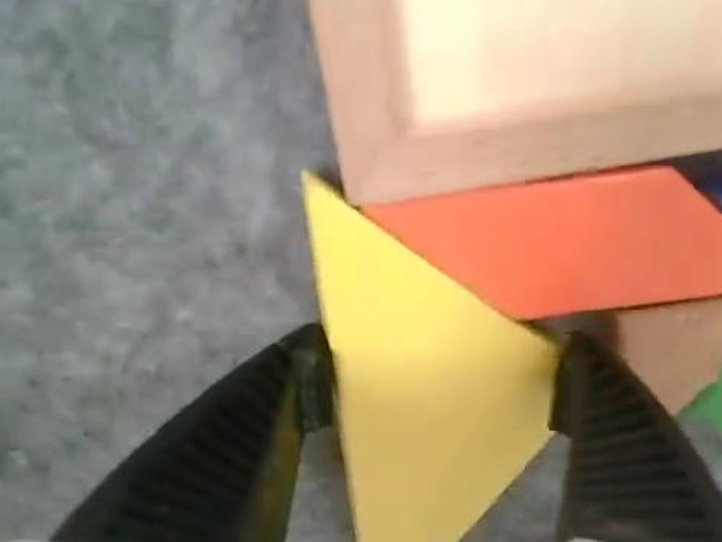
| range to point (330, 139) | 10.5 cm |
| point (307, 33) depth value | 9.7 cm |
| Distance (point (188, 420), point (251, 482)) | 1.4 cm |
| camera depth of point (188, 420) | 9.8 cm |
| point (95, 182) depth (from camera) | 10.7 cm |
| distance camera to point (282, 27) | 9.7 cm |
| sensor-to-point (214, 450) distance | 9.4 cm |
